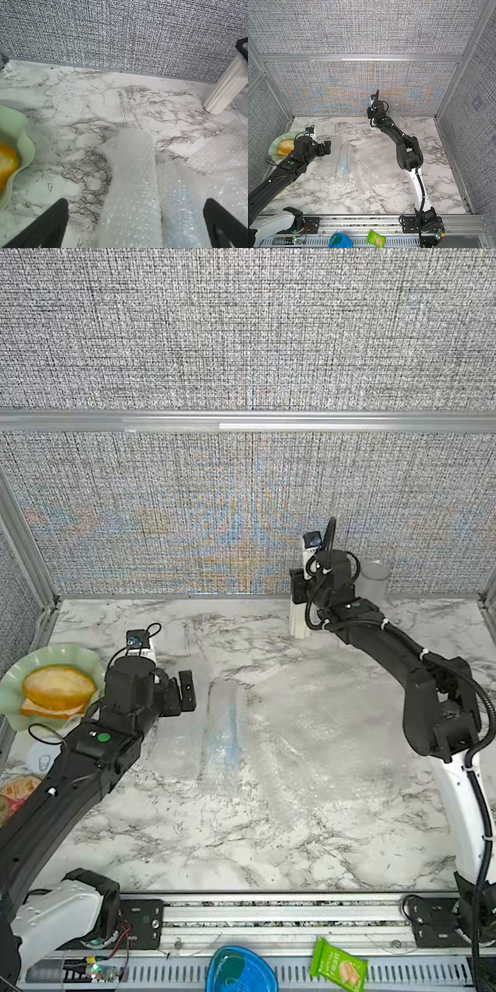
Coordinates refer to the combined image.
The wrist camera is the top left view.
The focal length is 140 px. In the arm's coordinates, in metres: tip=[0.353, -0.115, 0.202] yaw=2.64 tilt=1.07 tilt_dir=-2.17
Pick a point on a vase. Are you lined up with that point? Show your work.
Vase: pixel (228, 86)
Going straight down, the gripper lands at: (119, 216)
Offset right in the picture ≈ 0.257 m
Offset up in the picture ≈ 0.262 m
Picture right, in the arm's axes = (cos(yaw), sin(yaw)) = (cos(2.64), sin(2.64)) = (-0.877, 0.481)
Picture up, in the arm's axes = (-sin(yaw), cos(yaw)) = (-0.481, -0.877)
Move = offset right · picture right + offset up · picture up = 0.257 · (-0.877, 0.481) + 0.262 · (-0.481, -0.877) = (-0.351, -0.106) m
New position = tip + move = (0.353, -0.115) + (-0.351, -0.106) = (0.002, -0.221) m
Distance to move = √((-0.351)² + (-0.106)²) = 0.367 m
Lined up (within 0.02 m)? 0.367 ≥ 0.02, so no
